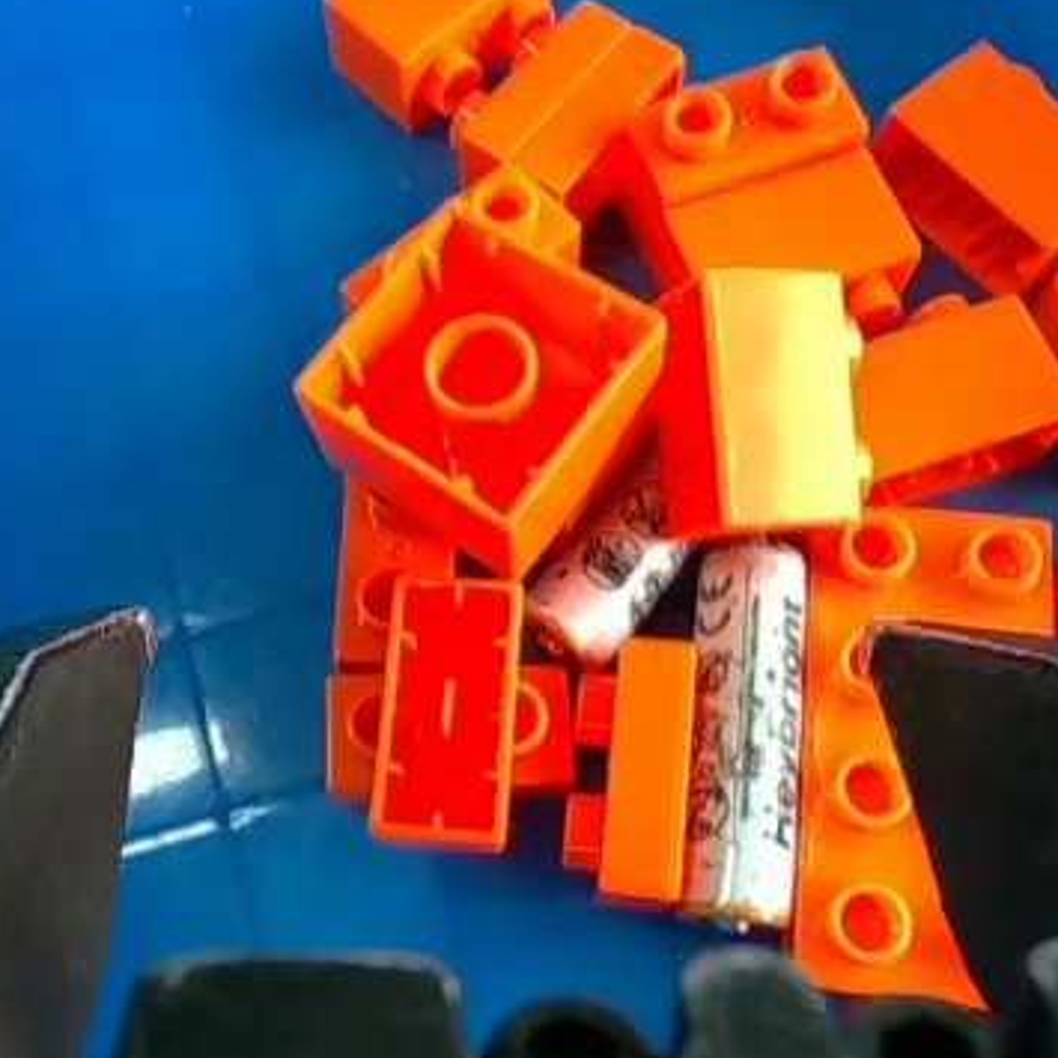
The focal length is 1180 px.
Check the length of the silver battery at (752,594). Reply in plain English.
At full length, the silver battery at (752,594) measures close to 4.6 cm.
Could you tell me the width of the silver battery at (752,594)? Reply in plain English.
The real-world width of the silver battery at (752,594) is close to 1.2 cm.
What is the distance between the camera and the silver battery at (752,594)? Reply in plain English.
Relative to the camera, the silver battery at (752,594) sits at a depth of 14.2 cm.
